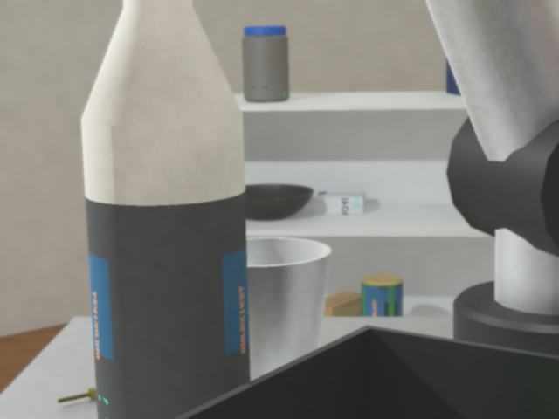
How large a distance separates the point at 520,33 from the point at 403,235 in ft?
3.884

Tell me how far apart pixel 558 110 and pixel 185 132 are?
0.968 ft

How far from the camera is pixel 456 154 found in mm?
763

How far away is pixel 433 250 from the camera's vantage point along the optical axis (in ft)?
6.909

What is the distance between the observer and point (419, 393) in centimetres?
54.4

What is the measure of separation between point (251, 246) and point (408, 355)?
0.170 metres

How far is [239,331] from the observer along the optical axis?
0.521 m

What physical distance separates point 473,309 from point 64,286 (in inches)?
121.03

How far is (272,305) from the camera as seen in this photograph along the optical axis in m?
0.617

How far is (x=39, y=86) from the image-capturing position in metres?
3.537

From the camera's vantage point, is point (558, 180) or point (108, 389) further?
point (558, 180)

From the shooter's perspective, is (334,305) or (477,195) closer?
(477,195)

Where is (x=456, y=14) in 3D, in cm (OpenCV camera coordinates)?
(10.9, -12.0, 67.5)

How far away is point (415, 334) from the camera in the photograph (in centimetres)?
54.2

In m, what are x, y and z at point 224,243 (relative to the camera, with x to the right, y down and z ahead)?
(-0.026, 0.015, 0.505)

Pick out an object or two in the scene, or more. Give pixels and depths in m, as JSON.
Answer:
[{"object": "bolt", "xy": [79, 396], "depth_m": 0.673}]

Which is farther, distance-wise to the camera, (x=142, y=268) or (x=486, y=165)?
(x=486, y=165)

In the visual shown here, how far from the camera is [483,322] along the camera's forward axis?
0.716m
